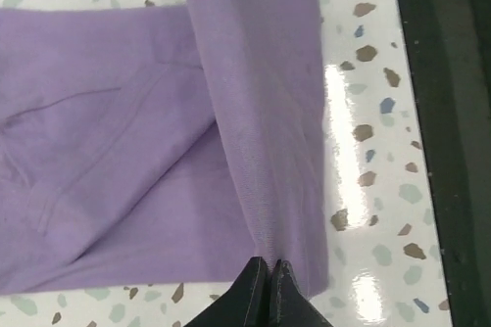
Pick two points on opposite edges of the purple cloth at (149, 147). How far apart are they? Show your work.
Real size ≈ 23.5 cm
Endpoints: (149, 8), (149, 282)
Apparent size = 282 - 8 = 274 px
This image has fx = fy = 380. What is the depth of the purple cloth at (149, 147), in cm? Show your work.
Depth = focal length · real size / apparent size = 380 · 23.5 / 274 = 32.6 cm
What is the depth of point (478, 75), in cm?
33.2
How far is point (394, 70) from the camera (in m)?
0.335
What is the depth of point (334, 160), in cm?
32.8
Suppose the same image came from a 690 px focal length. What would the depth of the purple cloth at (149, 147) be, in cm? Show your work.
Depth = focal length · real size / apparent size = 690 · 23.5 / 274 = 59.2 cm
